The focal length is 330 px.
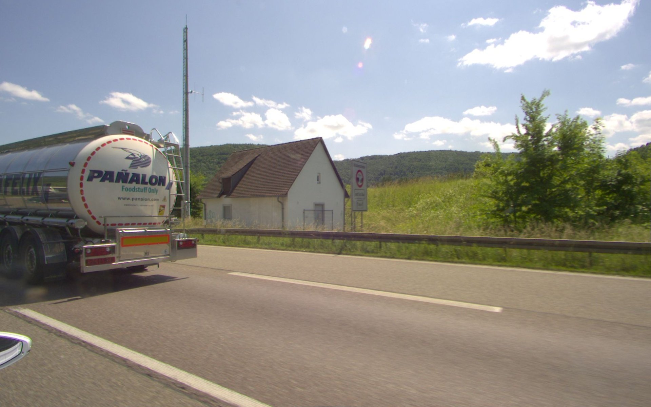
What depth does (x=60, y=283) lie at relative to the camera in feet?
23.3

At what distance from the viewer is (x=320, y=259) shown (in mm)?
10824

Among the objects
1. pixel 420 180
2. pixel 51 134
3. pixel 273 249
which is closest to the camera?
pixel 51 134

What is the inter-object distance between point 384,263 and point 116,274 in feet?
23.8

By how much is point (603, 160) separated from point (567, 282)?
9.93m

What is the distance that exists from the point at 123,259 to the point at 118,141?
2.28 metres

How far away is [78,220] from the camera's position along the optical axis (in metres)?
6.31

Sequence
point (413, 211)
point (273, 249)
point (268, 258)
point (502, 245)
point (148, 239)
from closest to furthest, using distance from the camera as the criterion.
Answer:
1. point (148, 239)
2. point (502, 245)
3. point (268, 258)
4. point (273, 249)
5. point (413, 211)

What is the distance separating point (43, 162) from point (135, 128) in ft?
7.04

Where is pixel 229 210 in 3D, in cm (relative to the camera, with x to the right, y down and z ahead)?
(-771, 3, 2658)

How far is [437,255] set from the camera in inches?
419

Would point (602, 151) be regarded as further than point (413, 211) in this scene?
No

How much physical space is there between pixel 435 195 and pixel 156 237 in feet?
69.7

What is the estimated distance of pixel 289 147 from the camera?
26.4 meters

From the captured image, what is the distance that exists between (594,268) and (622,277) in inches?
27.3

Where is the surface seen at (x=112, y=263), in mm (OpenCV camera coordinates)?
(-3950, 944, 6149)

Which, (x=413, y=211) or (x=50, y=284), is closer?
(x=50, y=284)

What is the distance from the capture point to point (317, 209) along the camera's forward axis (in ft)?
82.1

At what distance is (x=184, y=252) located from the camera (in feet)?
24.5

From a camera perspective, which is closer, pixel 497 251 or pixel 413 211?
pixel 497 251

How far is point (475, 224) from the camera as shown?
1518 cm

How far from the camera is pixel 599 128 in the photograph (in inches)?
553

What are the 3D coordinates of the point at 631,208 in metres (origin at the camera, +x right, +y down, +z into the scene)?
(12.14, -0.06, 13.23)
